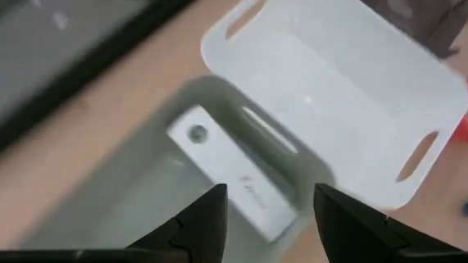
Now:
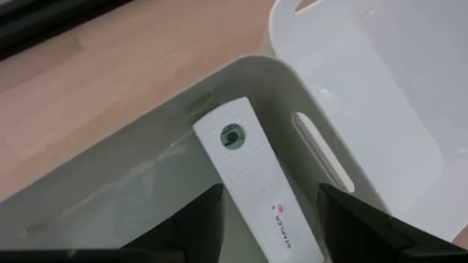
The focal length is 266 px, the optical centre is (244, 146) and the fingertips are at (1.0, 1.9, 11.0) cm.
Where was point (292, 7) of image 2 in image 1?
[221, 37]
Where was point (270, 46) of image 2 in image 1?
[206, 67]
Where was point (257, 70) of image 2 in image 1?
[203, 86]
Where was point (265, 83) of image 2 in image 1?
[214, 93]
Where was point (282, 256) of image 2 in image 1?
[260, 216]
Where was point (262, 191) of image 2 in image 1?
[230, 168]
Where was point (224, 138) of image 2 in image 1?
[192, 137]
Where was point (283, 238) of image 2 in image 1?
[257, 202]
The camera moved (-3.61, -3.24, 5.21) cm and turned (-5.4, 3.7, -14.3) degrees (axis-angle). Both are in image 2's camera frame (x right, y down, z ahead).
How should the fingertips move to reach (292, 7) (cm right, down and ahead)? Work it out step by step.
Same point in image 1: (221, 37)
Lens distortion: small
Without the rotation = (221, 37) rotated by (5.4, -3.7, 14.3) degrees = (235, 1)
Shift in x = 235 - 292 = -57 px
Pixels from centre = 235 - 244 = -9 px
Depth = (focal length × move right - pixels from centre × move ahead) / shift = (266 × (-3.61) - (-9) × 5.21) / (-57) = (-960.26 - (-46.89)) / (-57) = -913.37 / (-57) = 16.0 cm
Right of the camera = (x - centre x) × depth / focal length = (292 - 244) × 16.0 / 266 = 2.9 cm
Down from the camera = (y - centre y) × depth / focal length = (7 - 146) × 16.0 / 266 = -8.4 cm
From the fingertips = (right, down, depth) - fingertips = (2.9, -8.4, 16.0) - (1.0, 1.9, 11.0) = (1.9, -10.3, 5.0) cm
Between the fingers? no
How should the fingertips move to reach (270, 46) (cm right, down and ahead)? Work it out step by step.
Same point in image 1: (206, 67)
Lens distortion: small
Without the rotation = (206, 67) rotated by (5.4, -3.7, 14.3) degrees = (212, 29)
Shift in x = 212 - 270 = -58 px
Pixels from centre = 212 - 244 = -32 px
Depth = (focal length × move right - pixels from centre × move ahead) / shift = (266 × (-3.61) - (-32) × 5.21) / (-58) = (-960.26 - (-166.72)) / (-58) = -793.54 / (-58) = 13.7 cm
Right of the camera = (x - centre x) × depth / focal length = (270 - 244) × 13.7 / 266 = 1.3 cm
Down from the camera = (y - centre y) × depth / focal length = (46 - 146) × 13.7 / 266 = -5.2 cm
From the fingertips = (right, down, depth) - fingertips = (1.3, -5.2, 13.7) - (1.0, 1.9, 11.0) = (0.3, -7.1, 2.7) cm
Between the fingers? no
